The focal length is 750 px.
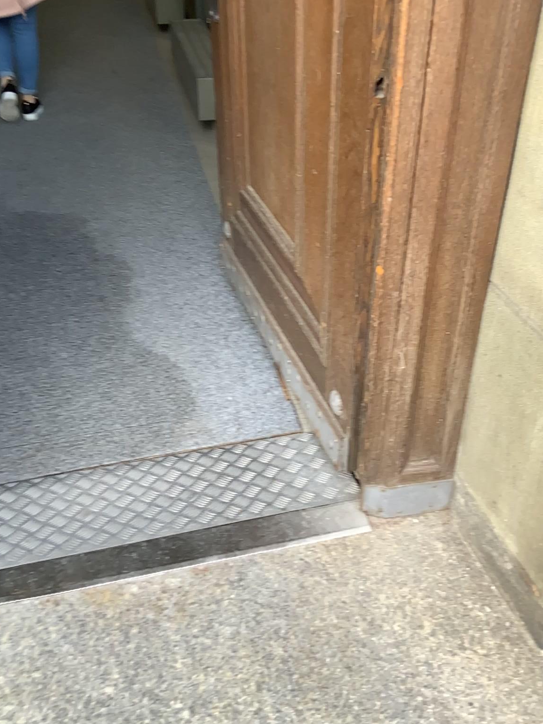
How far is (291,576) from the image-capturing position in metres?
1.65

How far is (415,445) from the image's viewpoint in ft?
5.46

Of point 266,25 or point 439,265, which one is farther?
point 266,25

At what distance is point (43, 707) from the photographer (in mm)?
1432

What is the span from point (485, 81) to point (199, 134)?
9.20ft

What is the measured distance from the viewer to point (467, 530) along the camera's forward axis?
5.56ft

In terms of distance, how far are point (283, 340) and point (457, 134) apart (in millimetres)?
949

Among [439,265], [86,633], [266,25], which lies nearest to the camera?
[439,265]

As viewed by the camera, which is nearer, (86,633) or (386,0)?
(386,0)

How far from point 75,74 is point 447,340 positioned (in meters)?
4.02

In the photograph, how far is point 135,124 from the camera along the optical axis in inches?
157

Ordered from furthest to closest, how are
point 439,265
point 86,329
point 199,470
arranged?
point 86,329, point 199,470, point 439,265

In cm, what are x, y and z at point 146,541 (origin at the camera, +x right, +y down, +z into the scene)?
(-29, 41, 175)

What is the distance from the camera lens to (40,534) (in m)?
1.78

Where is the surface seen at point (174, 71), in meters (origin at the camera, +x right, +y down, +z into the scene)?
(-0.59, -1.77, 4.51)

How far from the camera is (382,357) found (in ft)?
4.89

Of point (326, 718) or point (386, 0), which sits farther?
point (326, 718)

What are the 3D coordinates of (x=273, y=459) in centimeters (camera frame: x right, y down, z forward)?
(1, 26, 198)

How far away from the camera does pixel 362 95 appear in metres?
1.31

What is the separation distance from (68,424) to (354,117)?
1228 millimetres

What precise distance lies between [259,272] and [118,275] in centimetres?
81

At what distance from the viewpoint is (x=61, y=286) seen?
272 centimetres

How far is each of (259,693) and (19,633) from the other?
1.66 feet
